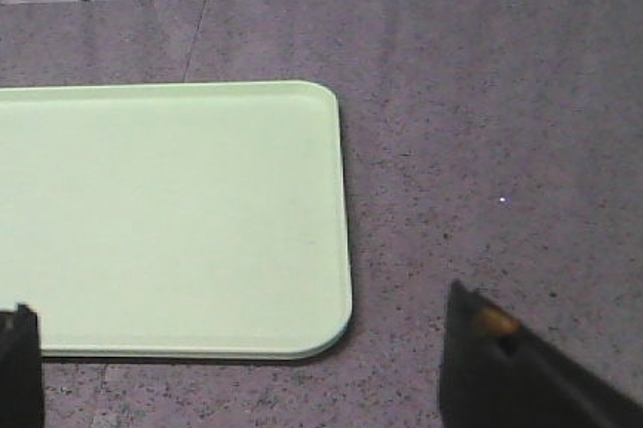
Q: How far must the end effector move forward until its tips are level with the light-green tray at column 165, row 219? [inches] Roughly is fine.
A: around 13 in
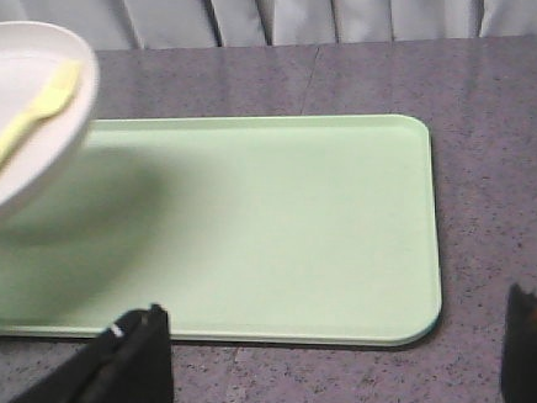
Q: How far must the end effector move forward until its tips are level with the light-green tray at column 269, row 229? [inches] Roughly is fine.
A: around 13 in
